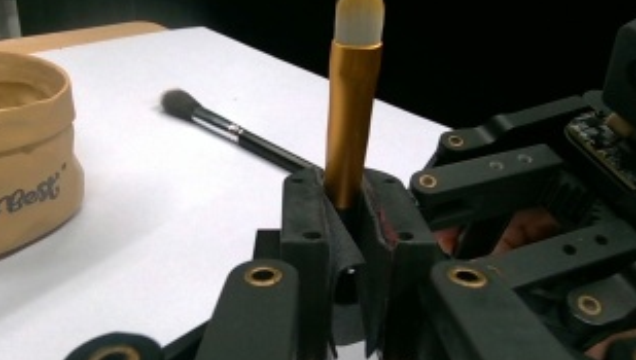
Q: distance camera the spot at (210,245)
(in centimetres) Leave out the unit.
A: 24.8
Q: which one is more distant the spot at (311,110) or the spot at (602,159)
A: spot at (311,110)
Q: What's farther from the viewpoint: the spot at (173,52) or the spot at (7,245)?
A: spot at (173,52)
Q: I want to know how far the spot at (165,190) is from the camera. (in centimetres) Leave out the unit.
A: 28.0
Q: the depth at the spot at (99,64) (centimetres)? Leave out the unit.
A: 41.0
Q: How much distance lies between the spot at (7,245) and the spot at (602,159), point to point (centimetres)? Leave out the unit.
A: 24.4
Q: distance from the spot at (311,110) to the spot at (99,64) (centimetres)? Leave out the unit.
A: 20.4
